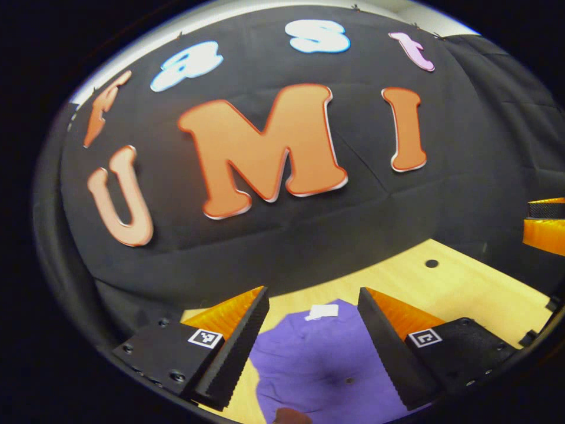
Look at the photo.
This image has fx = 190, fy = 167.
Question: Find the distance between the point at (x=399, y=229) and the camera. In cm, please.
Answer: 51.4 cm.

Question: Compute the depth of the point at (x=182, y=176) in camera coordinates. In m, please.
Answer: 0.451 m.

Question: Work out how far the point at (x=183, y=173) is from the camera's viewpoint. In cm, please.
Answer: 44.8 cm.

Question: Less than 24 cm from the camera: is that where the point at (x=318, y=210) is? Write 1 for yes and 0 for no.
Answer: 0

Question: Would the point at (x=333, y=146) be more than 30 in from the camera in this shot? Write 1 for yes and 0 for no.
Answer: 0

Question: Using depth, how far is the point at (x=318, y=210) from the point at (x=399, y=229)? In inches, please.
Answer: 11.3 in.

